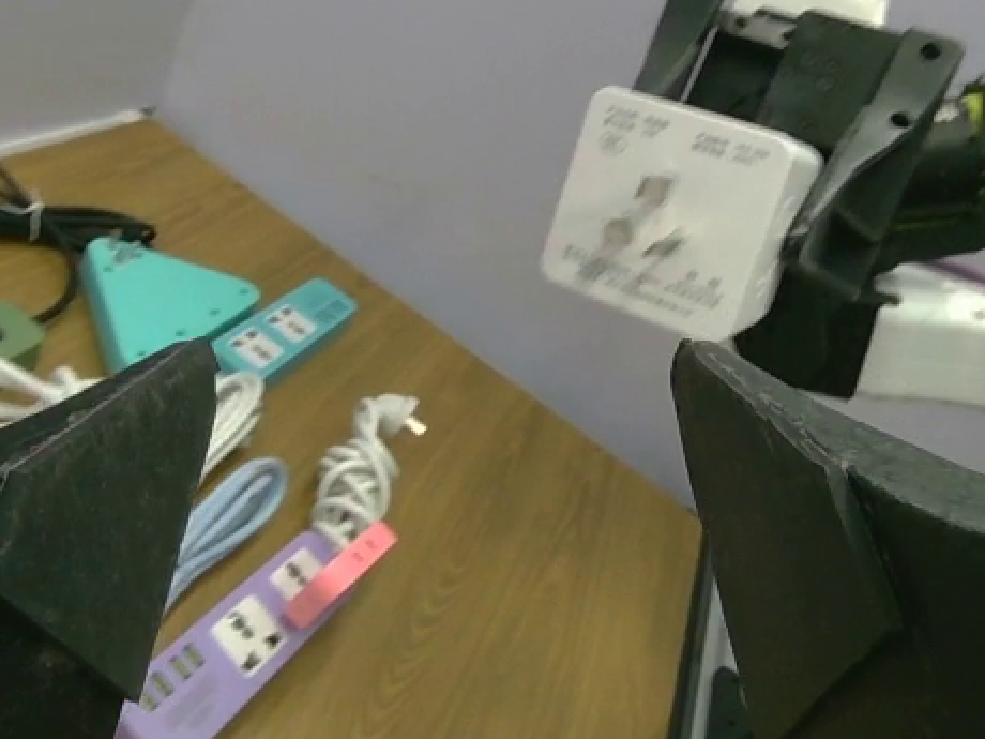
### If a spotlight sweeping sideways lit the purple power strip at <202, 680> first and then the white socket strip at <677, 206>, which way was it moving, right or left?
Right.

### If a photographer sorted just the white socket strip at <677, 206> and the purple power strip at <202, 680> into near and far layers, would the white socket strip at <677, 206> go in the foreground or the background?
The foreground.

### If the purple power strip at <202, 680> rolls and bumps the white socket strip at <677, 206>, does the white socket strip at <677, 206> get pushed left or right as the camera sees it?
Right.

### To focus on the purple power strip at <202, 680> instead of the white socket strip at <677, 206>, should a photographer set the lens farther or nearer?
Farther.

